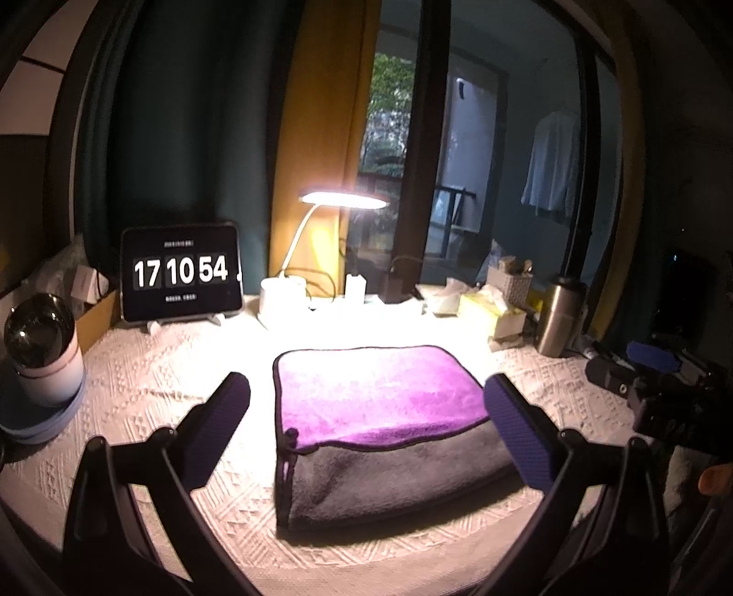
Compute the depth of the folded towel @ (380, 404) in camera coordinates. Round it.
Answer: Approximately 35 centimeters.
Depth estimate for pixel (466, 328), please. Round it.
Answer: I'd say 60 centimeters.
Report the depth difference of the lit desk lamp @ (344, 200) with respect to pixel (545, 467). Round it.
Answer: My estimate is 32 centimeters.
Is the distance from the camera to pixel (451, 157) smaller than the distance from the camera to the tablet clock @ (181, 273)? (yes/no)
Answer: no
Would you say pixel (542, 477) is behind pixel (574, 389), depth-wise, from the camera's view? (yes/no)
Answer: no
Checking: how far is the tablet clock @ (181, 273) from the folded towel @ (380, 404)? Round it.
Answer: They're about 42 centimeters apart.
